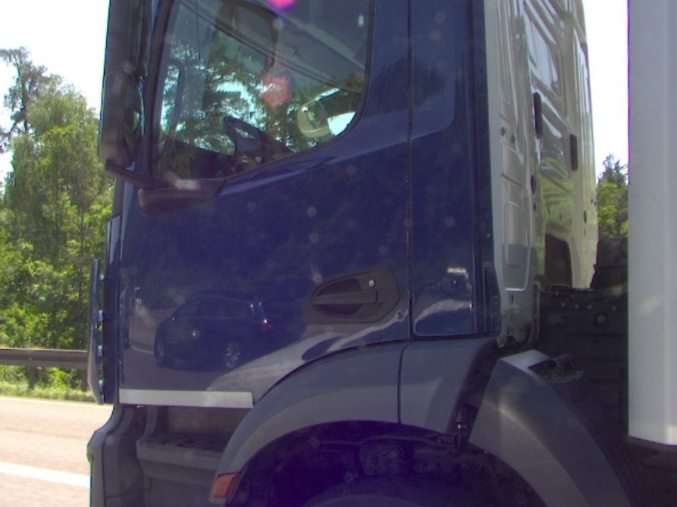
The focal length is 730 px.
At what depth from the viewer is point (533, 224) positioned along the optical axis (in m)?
1.98

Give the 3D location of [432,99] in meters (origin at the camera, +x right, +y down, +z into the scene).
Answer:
(0.26, -0.41, 2.10)

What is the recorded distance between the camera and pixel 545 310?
1985 mm

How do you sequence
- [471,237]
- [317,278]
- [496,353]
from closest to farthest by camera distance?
[496,353]
[471,237]
[317,278]

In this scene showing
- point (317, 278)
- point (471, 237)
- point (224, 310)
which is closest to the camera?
point (471, 237)

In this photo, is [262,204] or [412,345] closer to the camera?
[412,345]

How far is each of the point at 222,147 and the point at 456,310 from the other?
1013mm

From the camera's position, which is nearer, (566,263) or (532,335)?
(532,335)

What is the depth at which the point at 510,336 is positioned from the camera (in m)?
1.95

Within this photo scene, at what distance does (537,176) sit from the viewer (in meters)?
1.99

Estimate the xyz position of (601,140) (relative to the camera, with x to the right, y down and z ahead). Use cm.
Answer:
(111, -46, 330)

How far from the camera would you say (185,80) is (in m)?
2.47

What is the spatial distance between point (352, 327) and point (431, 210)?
1.28 ft

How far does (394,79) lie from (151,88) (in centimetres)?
73

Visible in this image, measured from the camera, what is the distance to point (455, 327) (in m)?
2.01

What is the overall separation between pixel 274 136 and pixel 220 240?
436mm

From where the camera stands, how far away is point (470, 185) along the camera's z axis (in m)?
2.03

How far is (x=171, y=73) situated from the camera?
2187mm

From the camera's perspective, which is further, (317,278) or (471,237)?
(317,278)

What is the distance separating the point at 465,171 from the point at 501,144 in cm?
11

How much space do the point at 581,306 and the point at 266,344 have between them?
1085 mm

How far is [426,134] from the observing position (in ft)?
6.84

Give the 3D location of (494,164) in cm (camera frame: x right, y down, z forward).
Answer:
(40, -22, 198)
